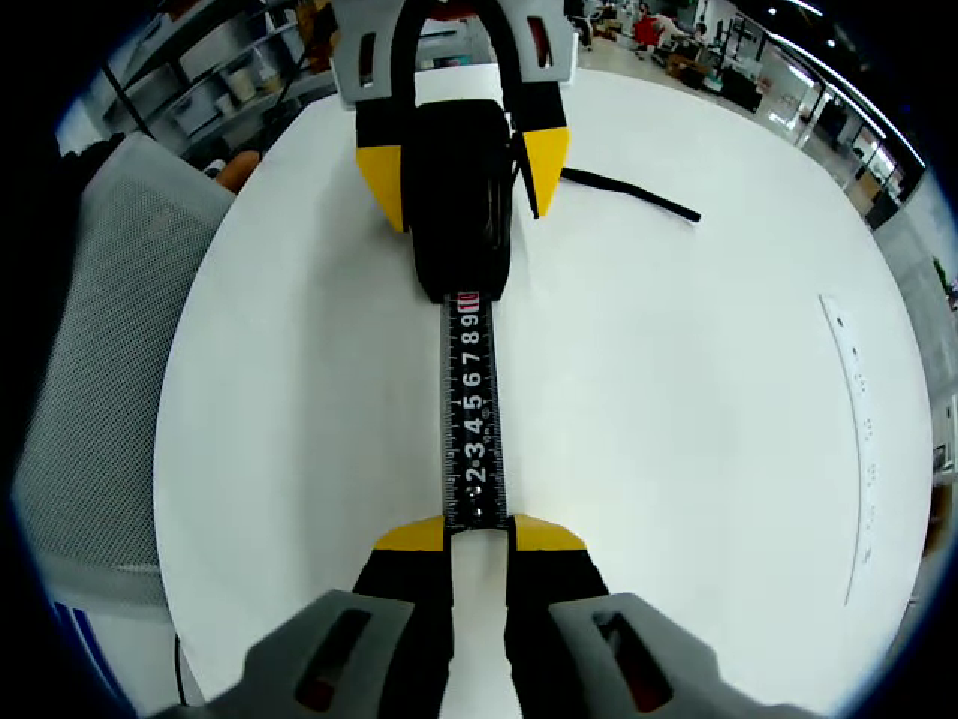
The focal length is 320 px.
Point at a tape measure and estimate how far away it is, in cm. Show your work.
Pixel: (473, 478)
Endpoints: (441, 413), (498, 410)
Size in the image = √((498 − 441)² + (413 − 410)²) = 57 px
Actual size ≈ 2.3 cm
Distance from the camera = focal length × actual size ÷ size in the image = 320 × 2.3 ÷ 57 = 12.9 cm
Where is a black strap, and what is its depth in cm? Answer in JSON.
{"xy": [577, 176], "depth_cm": 18.7}
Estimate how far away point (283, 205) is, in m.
0.21
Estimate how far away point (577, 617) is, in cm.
4.8
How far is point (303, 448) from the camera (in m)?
0.14
